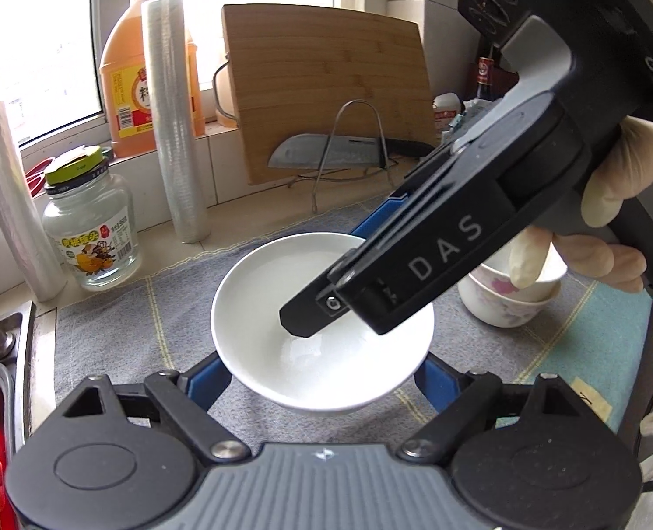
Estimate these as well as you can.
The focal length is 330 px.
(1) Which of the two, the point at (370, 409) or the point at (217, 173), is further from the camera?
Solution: the point at (217, 173)
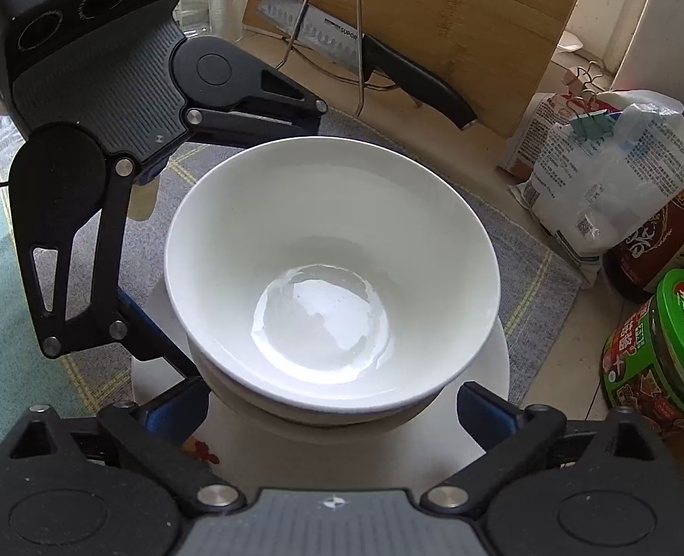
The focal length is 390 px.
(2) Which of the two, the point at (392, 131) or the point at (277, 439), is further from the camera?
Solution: the point at (392, 131)
